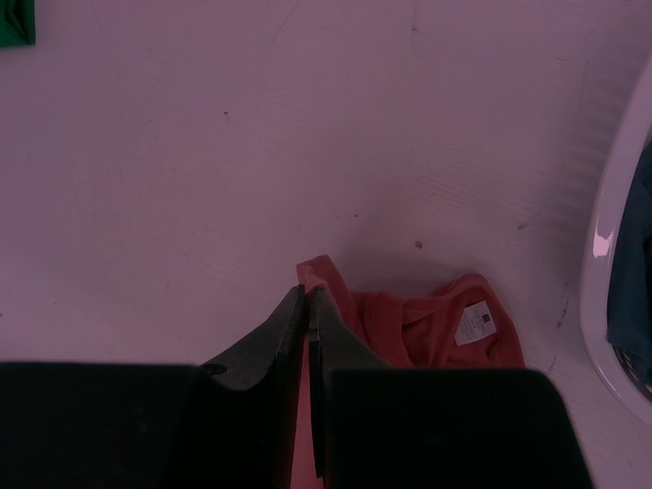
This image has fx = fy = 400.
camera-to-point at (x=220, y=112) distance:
36 cm
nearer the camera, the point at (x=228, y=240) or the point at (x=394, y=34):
The point at (x=394, y=34)
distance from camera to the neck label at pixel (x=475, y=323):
30 cm
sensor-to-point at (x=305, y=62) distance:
33 cm
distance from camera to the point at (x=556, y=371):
28 cm
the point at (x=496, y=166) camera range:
28 cm
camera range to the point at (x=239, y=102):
35 cm
